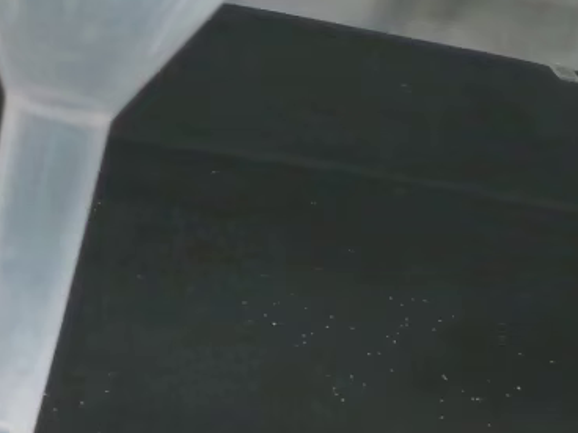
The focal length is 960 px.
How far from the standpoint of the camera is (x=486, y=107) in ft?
2.129

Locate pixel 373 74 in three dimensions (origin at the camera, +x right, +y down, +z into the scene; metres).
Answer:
(0.058, -0.098, 0.671)

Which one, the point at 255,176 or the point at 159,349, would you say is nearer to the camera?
the point at 159,349

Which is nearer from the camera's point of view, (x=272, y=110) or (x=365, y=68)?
(x=272, y=110)

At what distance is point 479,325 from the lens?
372 mm

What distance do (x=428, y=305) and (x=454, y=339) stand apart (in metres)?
0.024

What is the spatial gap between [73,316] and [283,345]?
0.073 metres

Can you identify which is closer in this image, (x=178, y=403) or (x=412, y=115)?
(x=178, y=403)

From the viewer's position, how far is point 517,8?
1142 millimetres

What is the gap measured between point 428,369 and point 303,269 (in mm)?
74

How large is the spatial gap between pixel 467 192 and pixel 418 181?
2.6 cm

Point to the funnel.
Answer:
(57,129)

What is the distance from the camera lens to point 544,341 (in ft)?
1.215

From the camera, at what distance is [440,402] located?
31.8 centimetres

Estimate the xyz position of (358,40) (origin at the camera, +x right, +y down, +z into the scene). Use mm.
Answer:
(54, -136, 751)

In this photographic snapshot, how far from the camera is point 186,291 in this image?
0.351 meters

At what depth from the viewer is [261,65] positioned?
63.7cm

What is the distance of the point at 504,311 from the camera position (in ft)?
1.269
